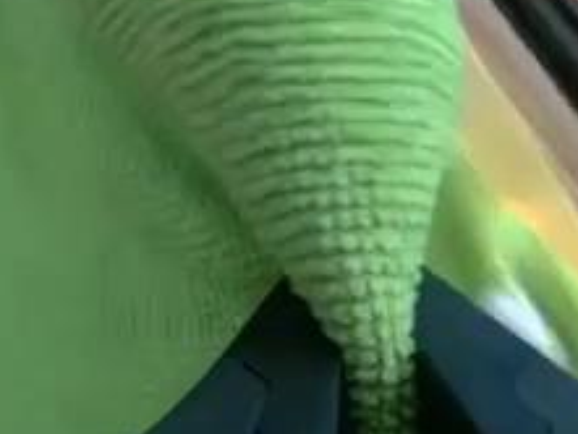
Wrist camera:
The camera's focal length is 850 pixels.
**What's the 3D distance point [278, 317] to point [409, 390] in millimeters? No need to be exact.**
15

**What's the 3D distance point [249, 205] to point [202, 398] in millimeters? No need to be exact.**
30

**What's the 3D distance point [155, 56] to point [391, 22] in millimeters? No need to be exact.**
29

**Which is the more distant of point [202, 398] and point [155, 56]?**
point [155, 56]

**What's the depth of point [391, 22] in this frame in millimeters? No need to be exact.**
92

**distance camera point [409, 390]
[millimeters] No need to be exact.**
78

